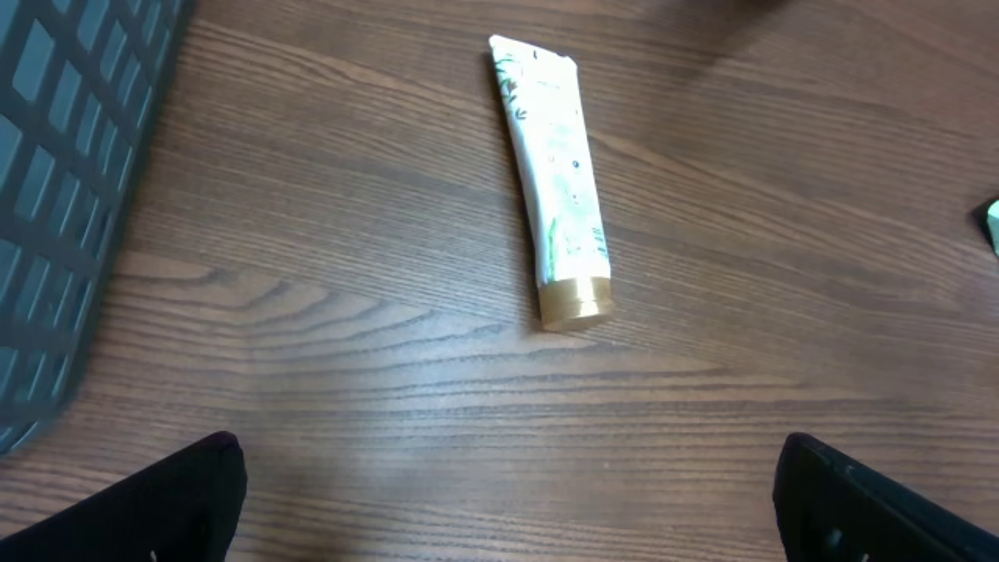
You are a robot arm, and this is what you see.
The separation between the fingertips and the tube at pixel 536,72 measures 0.32 metres.
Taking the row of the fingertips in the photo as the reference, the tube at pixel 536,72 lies above it.
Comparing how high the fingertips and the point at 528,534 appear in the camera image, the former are higher.
